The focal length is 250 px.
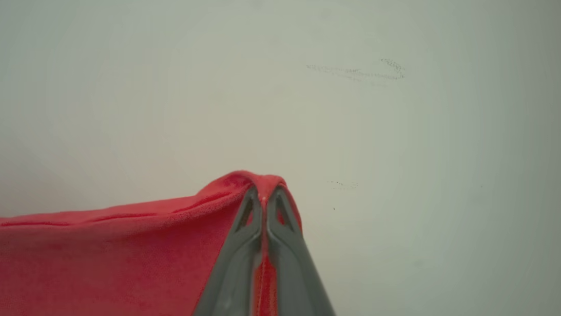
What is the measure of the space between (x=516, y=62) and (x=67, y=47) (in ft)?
1.666

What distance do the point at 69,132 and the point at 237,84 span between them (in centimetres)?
20.6

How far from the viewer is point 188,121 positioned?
0.898 ft

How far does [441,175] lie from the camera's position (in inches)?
9.83

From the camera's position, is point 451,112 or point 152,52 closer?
point 451,112

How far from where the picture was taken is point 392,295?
247mm

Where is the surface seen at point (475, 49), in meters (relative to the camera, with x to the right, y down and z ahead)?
(0.202, -0.112, 0.273)

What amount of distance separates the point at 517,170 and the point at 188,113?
13.38 inches

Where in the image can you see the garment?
(74, 271)

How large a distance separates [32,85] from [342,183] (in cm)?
40.1

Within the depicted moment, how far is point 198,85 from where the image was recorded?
0.901ft

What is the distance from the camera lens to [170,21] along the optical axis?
280mm

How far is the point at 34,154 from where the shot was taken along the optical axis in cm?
28.8

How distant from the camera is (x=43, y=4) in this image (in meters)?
0.318

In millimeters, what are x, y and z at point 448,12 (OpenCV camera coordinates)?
(173, -150, 276)

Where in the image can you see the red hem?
(233, 180)

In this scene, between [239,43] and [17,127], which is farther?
[17,127]

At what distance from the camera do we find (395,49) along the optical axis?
0.265m

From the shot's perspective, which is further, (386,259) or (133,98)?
(133,98)
